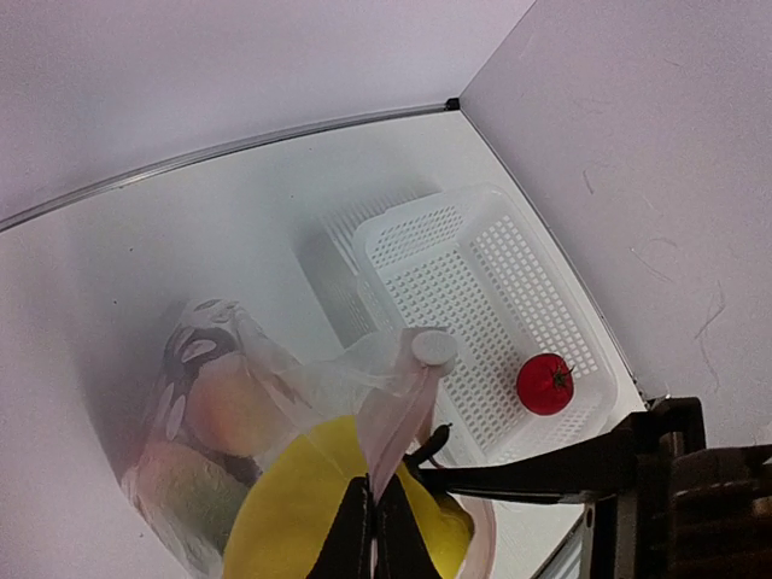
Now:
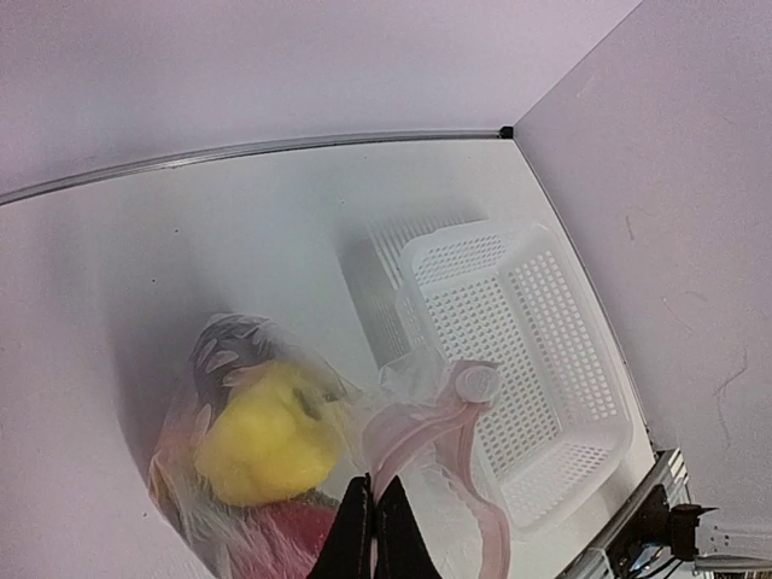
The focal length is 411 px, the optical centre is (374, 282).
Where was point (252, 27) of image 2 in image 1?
[177, 36]
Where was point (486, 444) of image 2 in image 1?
[469, 417]
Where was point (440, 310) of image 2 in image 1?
[404, 290]
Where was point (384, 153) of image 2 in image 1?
[329, 141]
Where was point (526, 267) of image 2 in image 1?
[486, 235]
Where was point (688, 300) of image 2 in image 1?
[656, 247]
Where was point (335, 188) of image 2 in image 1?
[284, 183]
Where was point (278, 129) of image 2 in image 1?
[220, 133]
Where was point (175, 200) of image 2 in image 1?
[127, 219]
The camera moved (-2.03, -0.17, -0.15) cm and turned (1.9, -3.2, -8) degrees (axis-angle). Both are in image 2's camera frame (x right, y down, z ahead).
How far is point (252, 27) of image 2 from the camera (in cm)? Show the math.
Same point in image 1: (177, 36)
Lens distortion: too large to triangulate
Depth ≈ 35.1 cm
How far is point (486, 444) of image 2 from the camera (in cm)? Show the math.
Same point in image 1: (469, 417)
Lens distortion: too large to triangulate
Depth ≈ 47.8 cm
